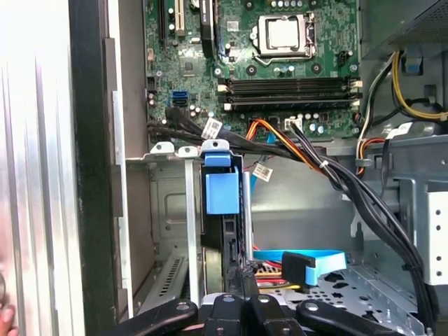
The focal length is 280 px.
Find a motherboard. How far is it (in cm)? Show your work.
Pixel: (235, 62)
Edges: (146, 70), (358, 70)
Span in pixels = 358 - 146 = 212 px
Actual span ≈ 24.4 cm
Depth = focal length · actual span / span in pixels = 280 · 24.4 / 212 = 32.2 cm
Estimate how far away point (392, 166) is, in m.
0.266
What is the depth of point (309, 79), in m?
0.313
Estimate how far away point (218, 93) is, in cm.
31.7
